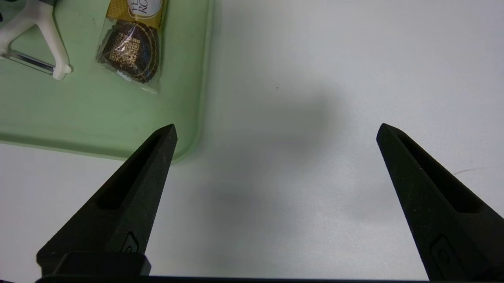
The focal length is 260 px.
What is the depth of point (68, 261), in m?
0.055
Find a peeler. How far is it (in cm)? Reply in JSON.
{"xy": [36, 15], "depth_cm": 21.8}
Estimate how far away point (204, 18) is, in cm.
20.7
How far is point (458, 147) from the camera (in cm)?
19.0
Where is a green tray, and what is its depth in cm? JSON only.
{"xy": [88, 115], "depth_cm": 22.6}
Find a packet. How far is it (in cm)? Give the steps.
Pixel: (128, 53)
Endpoints: (100, 40), (160, 46)
Size in the image = sqrt((160 - 100)**2 + (46 - 40)**2) = 60 px
Physical size ~ 4.4 cm
Distance = focal length * physical size / size in the image = 260 * 4.4 / 60 = 19.1 cm
